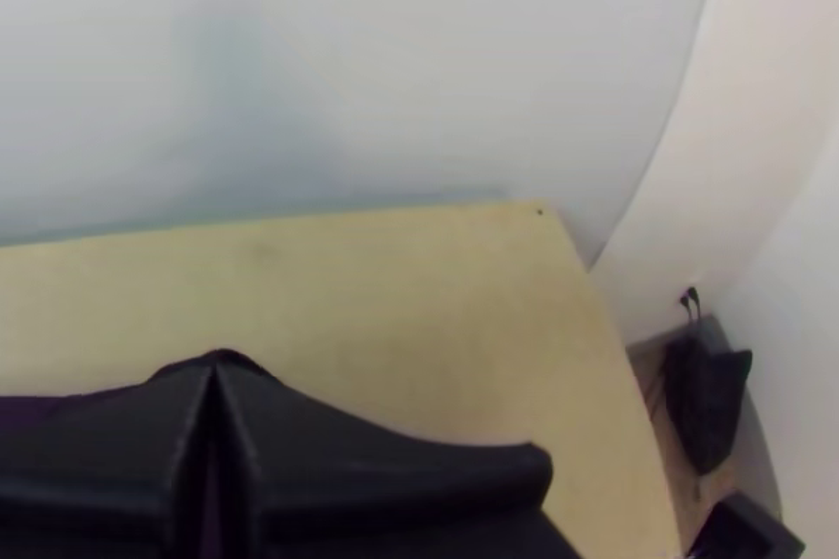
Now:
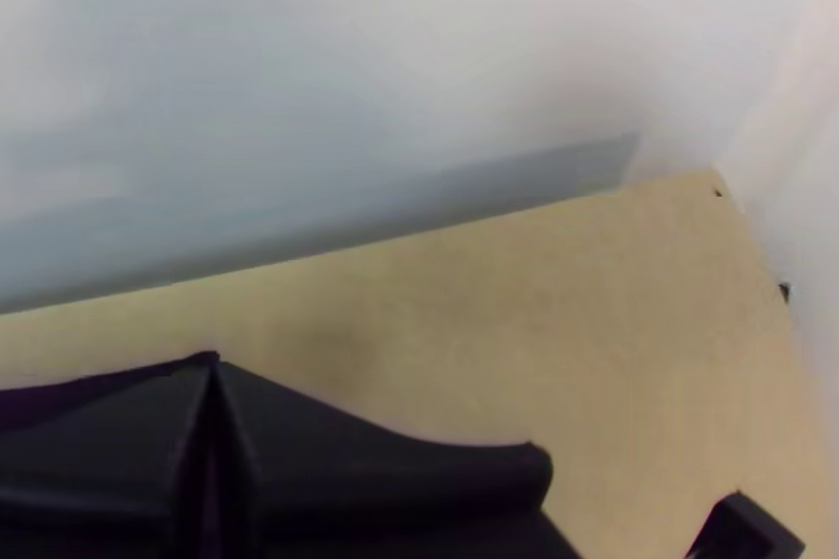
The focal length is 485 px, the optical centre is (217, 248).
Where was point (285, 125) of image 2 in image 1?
[266, 158]
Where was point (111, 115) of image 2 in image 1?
[186, 144]
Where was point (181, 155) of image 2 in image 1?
[216, 167]
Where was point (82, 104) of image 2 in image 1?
[174, 137]
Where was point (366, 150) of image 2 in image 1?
[309, 176]
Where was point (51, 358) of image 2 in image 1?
[141, 251]
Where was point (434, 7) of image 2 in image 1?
[338, 104]
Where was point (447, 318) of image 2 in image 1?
[331, 247]
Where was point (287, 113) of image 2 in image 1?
[266, 152]
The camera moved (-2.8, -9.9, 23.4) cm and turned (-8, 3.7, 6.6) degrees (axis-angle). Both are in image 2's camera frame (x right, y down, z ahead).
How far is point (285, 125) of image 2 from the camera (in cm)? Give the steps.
In image 1: (266, 158)
Lens distortion: small
With the camera's turn undone = (266, 158) rotated by (8, -3.7, -6.6) degrees = (221, 83)
Parallax in x = 221 - 285 = -64 px
Pixels from centre = 221 - 217 = 4 px
Depth = (focal length * move right - pixels from centre * move ahead) / parallax = (485 * (-2.8) - 4 * 23.4) / (-64) = (-1358 - 93.6) / (-64) = -1451.6 / (-64) = 22.7 cm
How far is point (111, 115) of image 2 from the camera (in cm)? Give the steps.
In image 1: (186, 144)
Lens distortion: small
With the camera's turn undone = (186, 144) rotated by (8, -3.7, -6.6) degrees = (136, 76)
Parallax in y = 76 - 115 = -39 px
Pixels from centre = 76 - 248 = -172 px
Depth = (focal length * move down - pixels from centre * move ahead) / parallax = (485 * (-9.9) - (-172) * 23.4) / (-39) = (-4801.5 - (-4024.8)) / (-39) = -776.7 / (-39) = 19.9 cm
